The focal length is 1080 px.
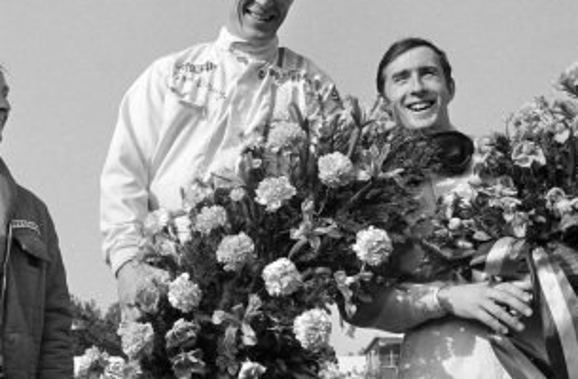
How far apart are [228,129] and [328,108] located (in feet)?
1.40

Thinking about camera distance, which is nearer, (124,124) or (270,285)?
(270,285)

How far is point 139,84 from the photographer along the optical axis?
15.1ft

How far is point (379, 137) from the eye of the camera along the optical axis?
13.6ft

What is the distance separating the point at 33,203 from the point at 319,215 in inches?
53.4

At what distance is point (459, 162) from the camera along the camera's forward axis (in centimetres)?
469

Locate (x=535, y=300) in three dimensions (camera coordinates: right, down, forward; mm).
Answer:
(932, 422, 4165)

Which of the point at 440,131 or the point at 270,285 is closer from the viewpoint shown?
the point at 270,285

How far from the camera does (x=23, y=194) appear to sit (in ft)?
15.0

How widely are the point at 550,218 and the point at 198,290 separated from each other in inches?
56.4

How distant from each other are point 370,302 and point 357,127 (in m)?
0.68

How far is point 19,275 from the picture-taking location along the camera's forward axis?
4270 millimetres

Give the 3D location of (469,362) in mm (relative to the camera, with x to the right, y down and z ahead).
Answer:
(693, 671, 4212)

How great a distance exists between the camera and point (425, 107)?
4787mm

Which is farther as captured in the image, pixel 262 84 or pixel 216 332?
pixel 262 84

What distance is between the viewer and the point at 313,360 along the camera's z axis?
12.7ft

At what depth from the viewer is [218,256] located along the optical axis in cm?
378

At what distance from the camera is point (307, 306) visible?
12.7 ft

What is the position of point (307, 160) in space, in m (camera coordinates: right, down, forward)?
(0.07, -0.11, 4.02)

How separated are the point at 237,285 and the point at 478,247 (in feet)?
3.50

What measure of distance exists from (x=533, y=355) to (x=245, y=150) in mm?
1354
